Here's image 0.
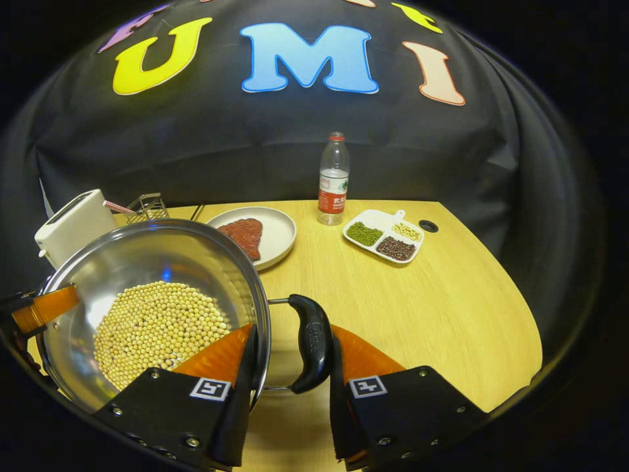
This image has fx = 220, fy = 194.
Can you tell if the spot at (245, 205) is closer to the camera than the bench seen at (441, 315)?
no
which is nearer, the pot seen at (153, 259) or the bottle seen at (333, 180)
The pot sits closer.
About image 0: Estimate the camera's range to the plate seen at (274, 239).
The depth is 0.421 m.
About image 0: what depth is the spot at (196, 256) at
About 0.192 m.
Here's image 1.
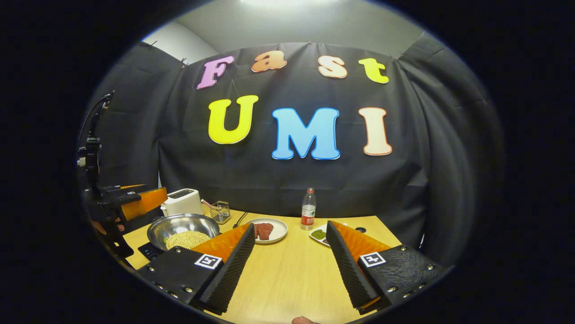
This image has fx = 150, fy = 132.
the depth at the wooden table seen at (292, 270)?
0.342 m from the camera.
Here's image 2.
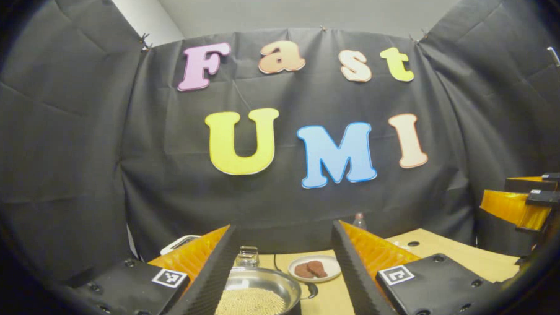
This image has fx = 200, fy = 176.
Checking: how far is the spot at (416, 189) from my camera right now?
Approximately 0.894 m.
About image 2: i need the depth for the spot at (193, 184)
Close to 0.889 m.
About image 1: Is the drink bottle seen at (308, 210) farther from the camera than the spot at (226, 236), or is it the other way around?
the drink bottle seen at (308, 210)
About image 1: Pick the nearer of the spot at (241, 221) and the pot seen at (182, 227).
The pot seen at (182, 227), by the look of it.
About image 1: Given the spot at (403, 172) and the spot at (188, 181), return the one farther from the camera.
The farther one is the spot at (188, 181).
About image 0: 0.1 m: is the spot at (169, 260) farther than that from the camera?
yes
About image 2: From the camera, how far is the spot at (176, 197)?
I'd estimate 0.874 m.
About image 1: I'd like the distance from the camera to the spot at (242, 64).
Somewhere near 0.721 m.
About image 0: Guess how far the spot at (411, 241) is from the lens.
About 0.412 m from the camera.
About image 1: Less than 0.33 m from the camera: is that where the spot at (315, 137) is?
no
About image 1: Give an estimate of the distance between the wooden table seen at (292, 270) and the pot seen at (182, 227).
I'd say 0.444 m.
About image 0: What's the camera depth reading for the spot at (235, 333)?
Maybe 0.110 m.
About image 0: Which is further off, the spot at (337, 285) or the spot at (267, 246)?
The spot at (267, 246) is more distant.
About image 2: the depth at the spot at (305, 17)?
I'd estimate 1.902 m.
